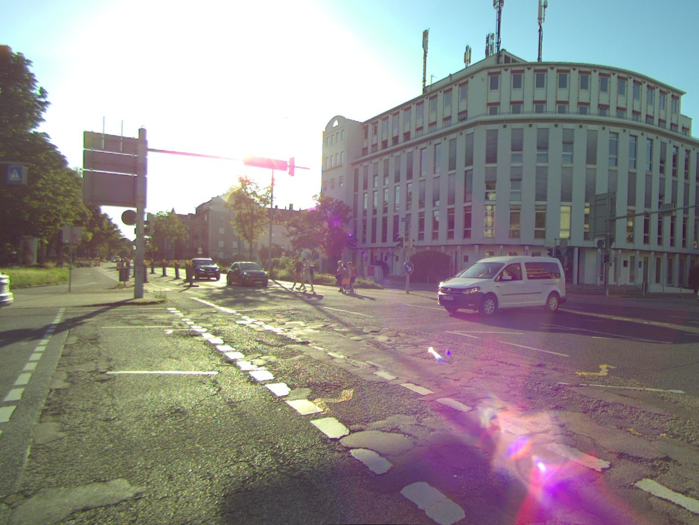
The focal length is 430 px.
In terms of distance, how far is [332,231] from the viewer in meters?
57.6

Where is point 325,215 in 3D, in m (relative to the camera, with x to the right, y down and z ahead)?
(-3.13, -5.96, 57.30)

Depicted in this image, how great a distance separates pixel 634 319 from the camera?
11150mm

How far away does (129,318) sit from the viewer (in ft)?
34.2

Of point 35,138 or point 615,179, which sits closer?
point 35,138

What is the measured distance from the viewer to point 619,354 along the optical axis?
6.79 m

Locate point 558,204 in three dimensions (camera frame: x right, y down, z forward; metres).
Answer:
(20.74, -5.50, 41.44)

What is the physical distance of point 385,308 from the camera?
1309 centimetres

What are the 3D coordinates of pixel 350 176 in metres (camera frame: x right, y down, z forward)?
(0.21, -11.94, 62.92)

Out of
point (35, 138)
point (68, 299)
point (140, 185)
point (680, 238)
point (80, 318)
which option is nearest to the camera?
point (80, 318)

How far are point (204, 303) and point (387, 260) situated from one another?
41.8 meters

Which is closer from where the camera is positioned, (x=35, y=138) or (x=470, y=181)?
(x=35, y=138)

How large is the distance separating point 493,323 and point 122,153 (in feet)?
50.3

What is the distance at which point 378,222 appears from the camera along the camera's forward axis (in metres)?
56.7

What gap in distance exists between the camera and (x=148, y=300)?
14.8 m

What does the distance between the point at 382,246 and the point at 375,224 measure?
122 inches

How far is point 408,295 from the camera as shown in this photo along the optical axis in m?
19.1

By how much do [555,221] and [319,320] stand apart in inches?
1471

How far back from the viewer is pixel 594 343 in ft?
25.3

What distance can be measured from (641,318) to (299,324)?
936 centimetres

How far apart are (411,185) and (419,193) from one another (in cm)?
133

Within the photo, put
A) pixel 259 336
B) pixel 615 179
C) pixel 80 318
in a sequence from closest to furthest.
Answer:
pixel 259 336 → pixel 80 318 → pixel 615 179

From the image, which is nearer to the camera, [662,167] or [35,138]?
[35,138]
